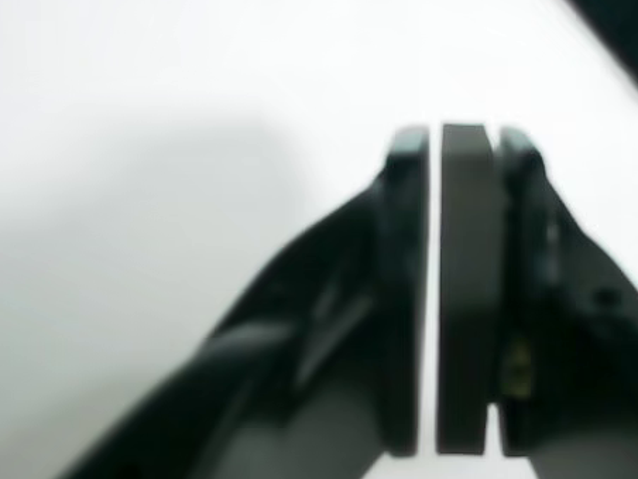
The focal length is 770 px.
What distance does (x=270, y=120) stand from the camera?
0.169m

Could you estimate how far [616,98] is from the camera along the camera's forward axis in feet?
0.539

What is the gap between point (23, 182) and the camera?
0.173 m

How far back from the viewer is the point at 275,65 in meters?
0.169

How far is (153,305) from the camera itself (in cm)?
17.0

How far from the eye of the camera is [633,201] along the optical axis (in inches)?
6.40

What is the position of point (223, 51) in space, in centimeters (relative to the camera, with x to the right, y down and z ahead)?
(-1.9, -4.0, 17.0)

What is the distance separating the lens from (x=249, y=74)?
169 mm

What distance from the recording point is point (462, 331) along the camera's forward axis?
94 mm

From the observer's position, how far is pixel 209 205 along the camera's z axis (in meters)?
0.169
